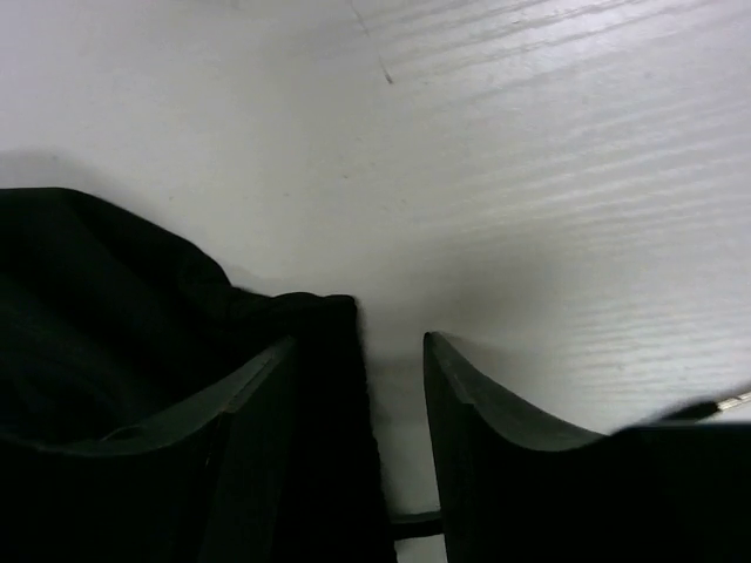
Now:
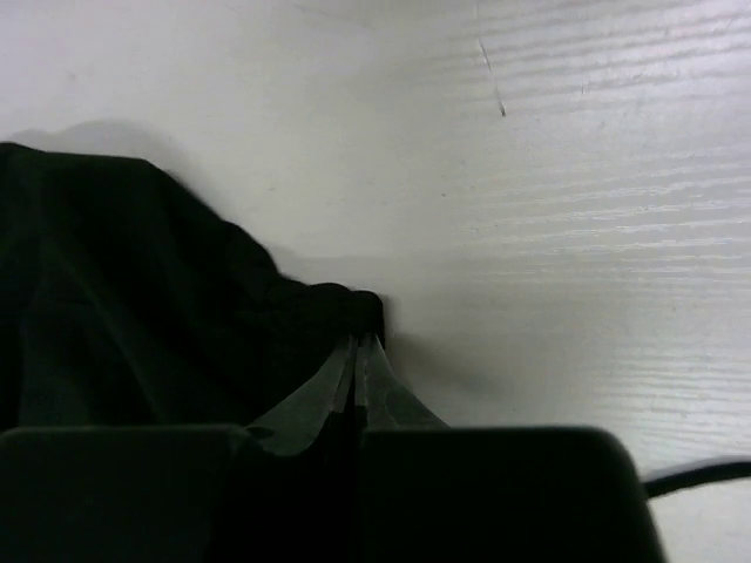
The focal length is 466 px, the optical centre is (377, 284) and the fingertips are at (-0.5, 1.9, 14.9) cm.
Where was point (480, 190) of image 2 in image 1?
[381, 166]
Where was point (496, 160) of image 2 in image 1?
[392, 132]
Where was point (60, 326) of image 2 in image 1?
out of view
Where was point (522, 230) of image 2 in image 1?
[430, 203]
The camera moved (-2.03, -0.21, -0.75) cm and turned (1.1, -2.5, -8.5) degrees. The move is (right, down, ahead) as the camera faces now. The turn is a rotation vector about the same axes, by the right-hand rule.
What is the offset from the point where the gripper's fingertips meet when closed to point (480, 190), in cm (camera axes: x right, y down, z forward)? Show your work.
In image 1: (381, 166)
Lens distortion: small
With the camera's turn undone = (381, 166) rotated by (-1.1, 2.5, 8.5) degrees = (418, 179)
Shift in x = 418 − 480 = -62 px
Pixels from centre = 418 − 377 = 41 px
Depth = (focal length × move right − pixels from centre × move ahead) ÷ shift = (466 × (-2.03) − 41 × (-0.75)) ÷ (-62) = (-945.98 − (-30.75)) ÷ (-62) = -915.23 ÷ (-62) = 14.8 cm
Right of the camera = (x − centre x) × depth ÷ focal length = (480 − 377) × 14.8 ÷ 466 = 3.3 cm
Down from the camera = (y − centre y) × depth ÷ focal length = (190 − 284) × 14.8 ÷ 466 = -3.0 cm
Offset = (right, down, depth) − fingertips = (3.3, -3.0, 14.8) − (-0.5, 1.9, 14.9) = (3.8, -4.9, -0.1) cm
Between the fingers? no
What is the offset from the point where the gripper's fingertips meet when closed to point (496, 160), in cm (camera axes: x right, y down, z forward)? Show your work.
In image 1: (392, 132)
Lens distortion: small
With the camera's turn undone = (392, 132) rotated by (-1.1, 2.5, 8.5) degrees = (434, 147)
Shift in x = 434 − 496 = -62 px
Pixels from centre = 434 − 377 = 57 px
Depth = (focal length × move right − pixels from centre × move ahead) ÷ shift = (466 × (-2.03) − 57 × (-0.75)) ÷ (-62) = (-945.98 − (-42.75)) ÷ (-62) = -903.23 ÷ (-62) = 14.6 cm
Right of the camera = (x − centre x) × depth ÷ focal length = (496 − 377) × 14.6 ÷ 466 = 3.7 cm
Down from the camera = (y − centre y) × depth ÷ focal length = (160 − 284) × 14.6 ÷ 466 = -3.9 cm
Offset = (right, down, depth) − fingertips = (3.7, -3.9, 14.6) − (-0.5, 1.9, 14.9) = (4.2, -5.8, -0.3) cm
Between the fingers? no
